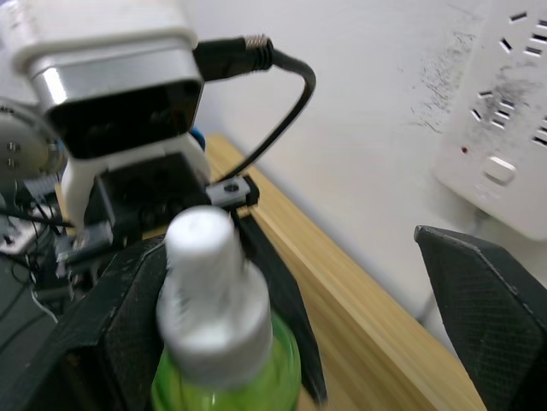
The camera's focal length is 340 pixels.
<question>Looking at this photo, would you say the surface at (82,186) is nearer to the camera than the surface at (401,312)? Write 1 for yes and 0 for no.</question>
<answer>1</answer>
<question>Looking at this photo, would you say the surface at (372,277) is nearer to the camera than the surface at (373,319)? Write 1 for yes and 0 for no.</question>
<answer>0</answer>
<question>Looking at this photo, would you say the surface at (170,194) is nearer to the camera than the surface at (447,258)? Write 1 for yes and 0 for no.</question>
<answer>0</answer>
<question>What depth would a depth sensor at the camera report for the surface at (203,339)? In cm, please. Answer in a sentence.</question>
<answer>The camera's distance to the surface at (203,339) comes out to 7.4 centimetres.</answer>
